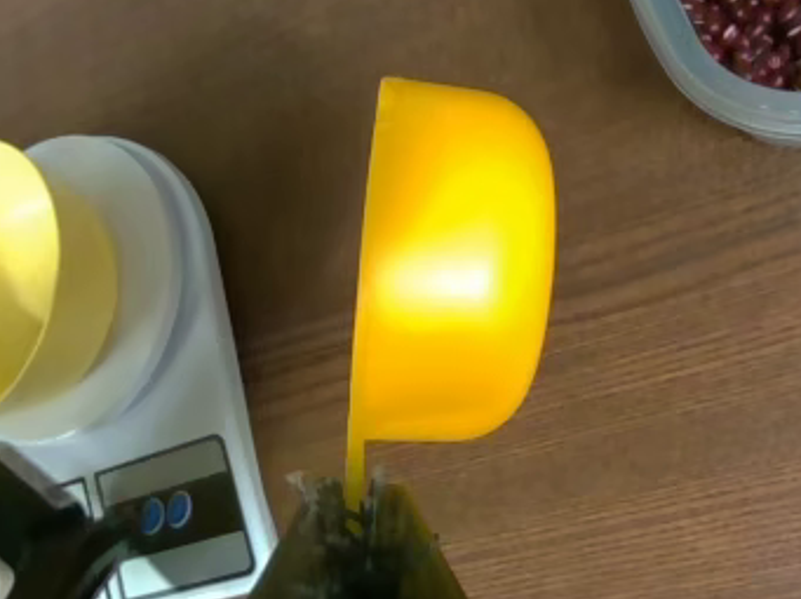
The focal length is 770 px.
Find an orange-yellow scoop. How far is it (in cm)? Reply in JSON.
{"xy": [456, 238], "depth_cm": 9.4}
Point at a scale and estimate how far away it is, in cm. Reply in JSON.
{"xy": [158, 456], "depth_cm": 31.7}
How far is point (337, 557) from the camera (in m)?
0.074
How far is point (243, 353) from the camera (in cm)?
33.7
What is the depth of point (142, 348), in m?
0.316
